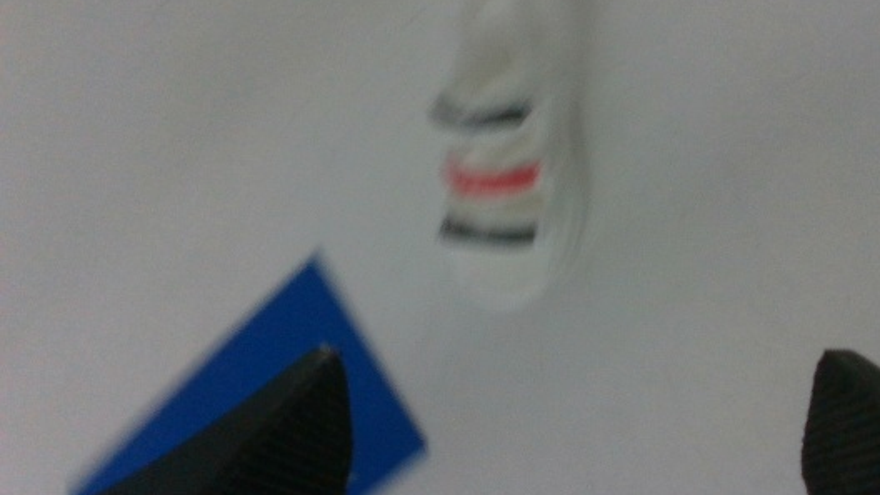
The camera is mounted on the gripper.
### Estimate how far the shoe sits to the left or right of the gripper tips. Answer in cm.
Left: 1.5 centimetres

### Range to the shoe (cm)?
27.0 centimetres

